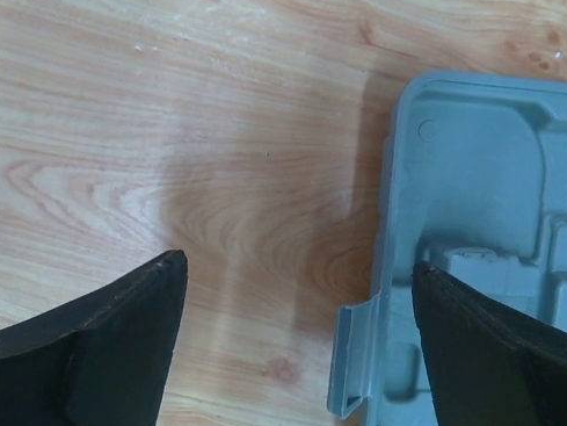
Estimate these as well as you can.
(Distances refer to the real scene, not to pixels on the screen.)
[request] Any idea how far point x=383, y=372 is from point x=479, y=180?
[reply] 8.5 cm
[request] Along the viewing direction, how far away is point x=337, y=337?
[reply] 15.1 cm
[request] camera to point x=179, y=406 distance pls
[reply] 19.0 cm
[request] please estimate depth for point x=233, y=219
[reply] 18.1 cm
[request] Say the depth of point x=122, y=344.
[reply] 10.0 cm
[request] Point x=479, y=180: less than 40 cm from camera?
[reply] Yes
